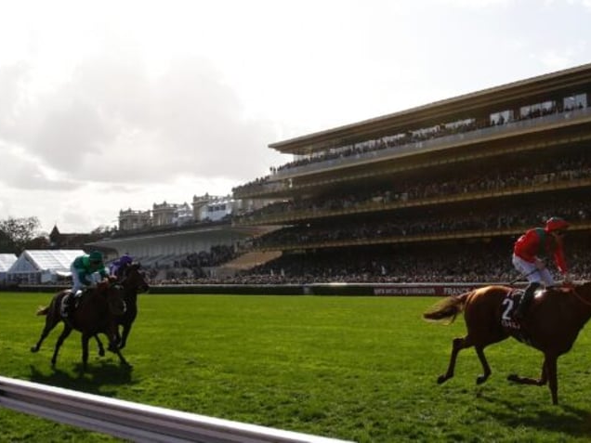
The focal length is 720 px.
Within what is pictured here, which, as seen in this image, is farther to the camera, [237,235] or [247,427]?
[237,235]

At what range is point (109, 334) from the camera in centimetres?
1105

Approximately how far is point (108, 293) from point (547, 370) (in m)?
6.51

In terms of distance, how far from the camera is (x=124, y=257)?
13.0m

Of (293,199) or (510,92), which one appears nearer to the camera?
(510,92)

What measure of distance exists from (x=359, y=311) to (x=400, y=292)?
37.8 feet

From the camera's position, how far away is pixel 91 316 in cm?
1106

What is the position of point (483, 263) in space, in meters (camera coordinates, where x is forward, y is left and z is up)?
(41.81, -10.73, -2.39)

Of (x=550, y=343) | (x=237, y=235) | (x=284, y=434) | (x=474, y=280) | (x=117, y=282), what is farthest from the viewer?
(x=237, y=235)

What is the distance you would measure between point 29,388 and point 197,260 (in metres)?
65.5

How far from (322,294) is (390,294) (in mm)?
4300

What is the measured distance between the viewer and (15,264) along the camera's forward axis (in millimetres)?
61660

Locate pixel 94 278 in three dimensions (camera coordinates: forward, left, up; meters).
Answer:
(12.39, 3.49, -0.98)

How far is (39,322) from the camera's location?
780 inches

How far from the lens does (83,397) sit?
150 inches

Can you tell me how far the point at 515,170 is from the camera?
4520 cm

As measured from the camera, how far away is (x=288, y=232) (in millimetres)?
59696

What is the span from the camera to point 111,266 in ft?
44.8

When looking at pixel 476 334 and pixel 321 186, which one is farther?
pixel 321 186

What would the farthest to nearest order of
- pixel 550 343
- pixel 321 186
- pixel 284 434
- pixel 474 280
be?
1. pixel 321 186
2. pixel 474 280
3. pixel 550 343
4. pixel 284 434

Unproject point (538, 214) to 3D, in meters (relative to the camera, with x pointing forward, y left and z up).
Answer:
(40.85, -13.49, 0.41)

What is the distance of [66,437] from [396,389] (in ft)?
13.0

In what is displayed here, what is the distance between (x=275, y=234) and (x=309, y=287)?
22639mm
